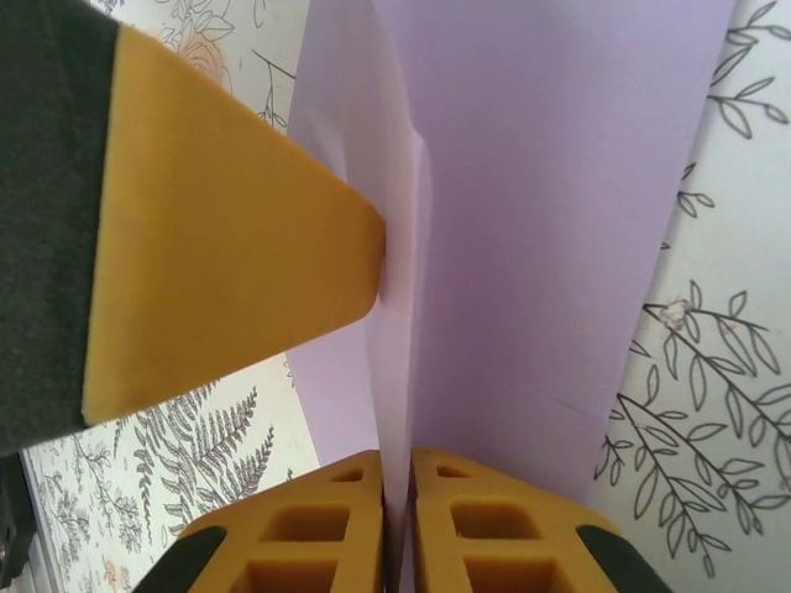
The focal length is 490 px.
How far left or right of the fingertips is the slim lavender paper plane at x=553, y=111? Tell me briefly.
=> Estimate: 26 mm to the right.
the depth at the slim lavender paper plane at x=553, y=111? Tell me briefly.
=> That's 83 mm.
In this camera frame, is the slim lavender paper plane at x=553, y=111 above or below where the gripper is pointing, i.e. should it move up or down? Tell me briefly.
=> Up, as the camera sees it.
